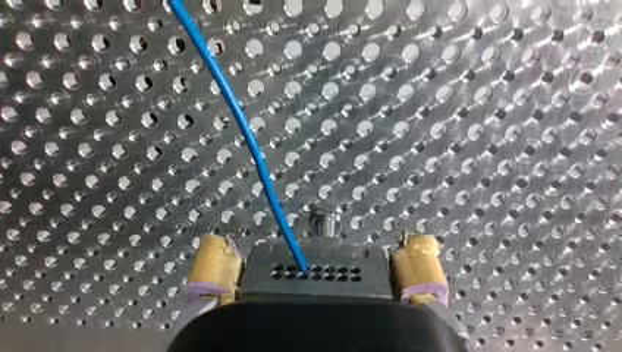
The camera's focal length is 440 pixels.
the point at (27, 317) depth value = 12.5 inches
distant one of the small metal stud at (323, 220), the black connector at (316, 272) = the small metal stud
the point at (374, 181) distance from viewpoint = 10.2 inches
the point at (569, 153) camera depth = 9.6 inches
the point at (568, 280) rearward offset from the point at (462, 66) = 2.2 inches
the point at (518, 137) depth from viewpoint = 9.5 inches
